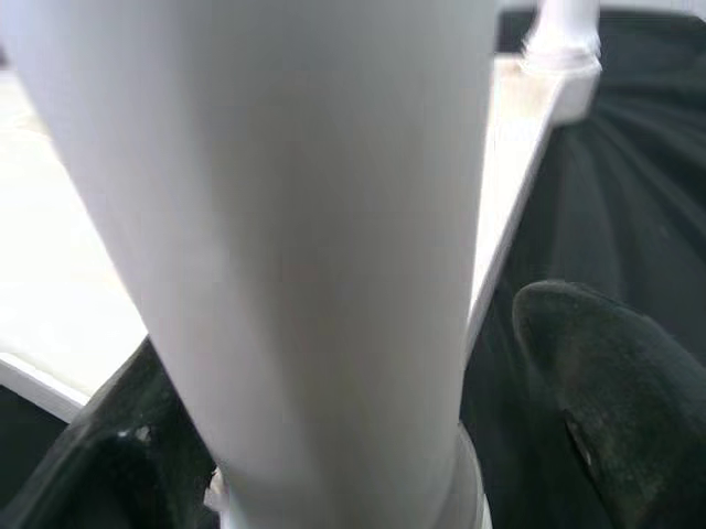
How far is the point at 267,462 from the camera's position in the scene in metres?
0.061

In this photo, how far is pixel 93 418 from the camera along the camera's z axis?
0.058 meters

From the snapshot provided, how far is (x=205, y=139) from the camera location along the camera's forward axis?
1.76 inches

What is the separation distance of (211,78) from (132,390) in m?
0.043

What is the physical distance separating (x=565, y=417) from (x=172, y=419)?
6.3cm

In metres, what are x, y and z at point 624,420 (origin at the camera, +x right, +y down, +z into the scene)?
(0.040, 0.024, 0.065)

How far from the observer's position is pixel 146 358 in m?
0.064

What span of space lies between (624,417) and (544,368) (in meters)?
0.017

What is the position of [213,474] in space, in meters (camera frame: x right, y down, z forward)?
(-0.021, 0.032, 0.065)

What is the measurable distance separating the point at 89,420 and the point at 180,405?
11 mm

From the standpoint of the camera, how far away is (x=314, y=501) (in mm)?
61

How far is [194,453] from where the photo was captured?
0.205 feet

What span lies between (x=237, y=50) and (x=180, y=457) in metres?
0.052

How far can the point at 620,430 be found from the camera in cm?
6.6

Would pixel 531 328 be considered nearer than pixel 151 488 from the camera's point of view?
No

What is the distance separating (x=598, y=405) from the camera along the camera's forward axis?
0.229ft

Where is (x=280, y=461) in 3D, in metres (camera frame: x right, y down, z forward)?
(-0.010, 0.027, 0.060)

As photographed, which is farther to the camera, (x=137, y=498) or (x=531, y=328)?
(x=531, y=328)

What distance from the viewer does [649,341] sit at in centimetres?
6.5
